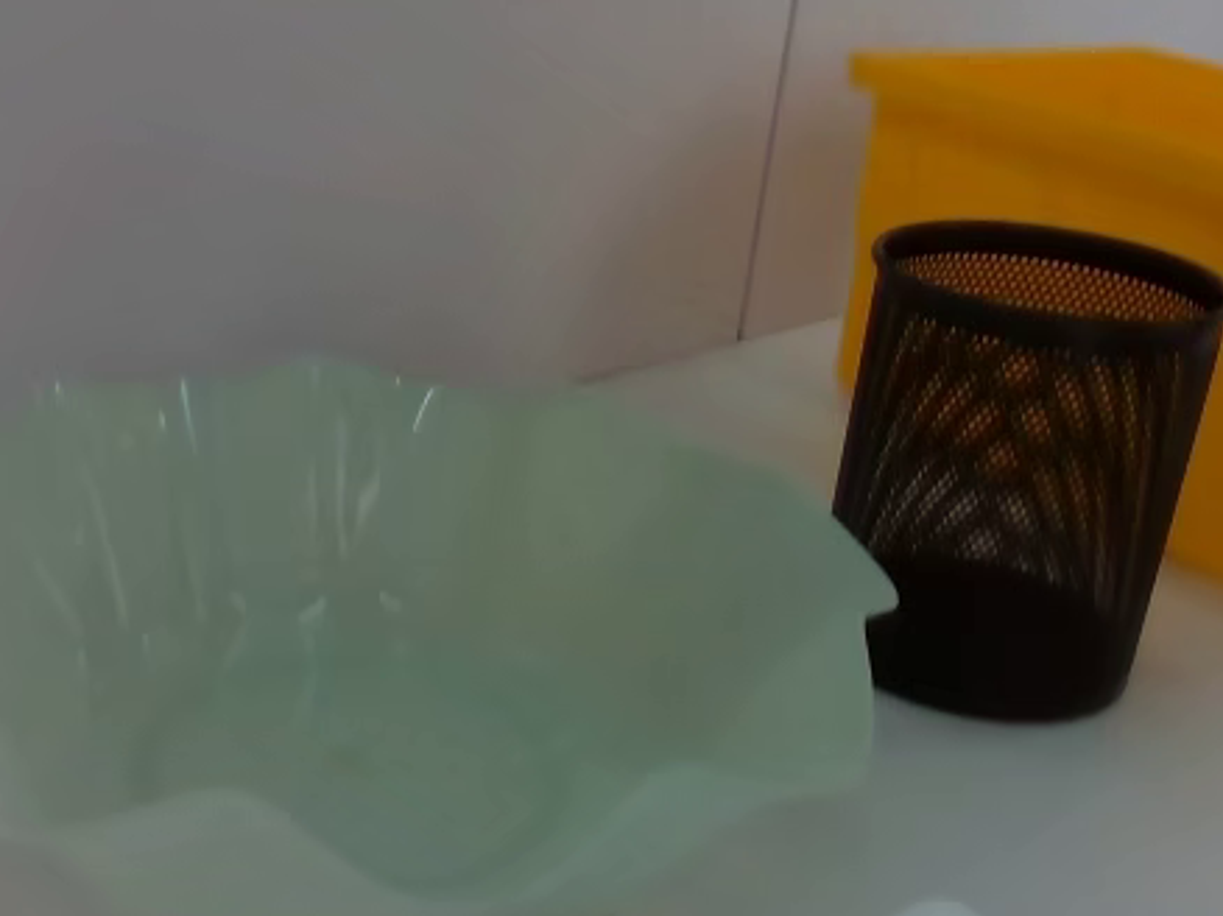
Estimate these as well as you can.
Before I go further, how long is the pen holder seen at 1026,484? I need it in inches.

5.0

Who's farther from the camera here, the trash can seen at 1140,182 or the pen holder seen at 1026,484?

trash can

What's the distance from my viewpoint to the fruit plate seen at 356,666? I need it in inches.

16.1

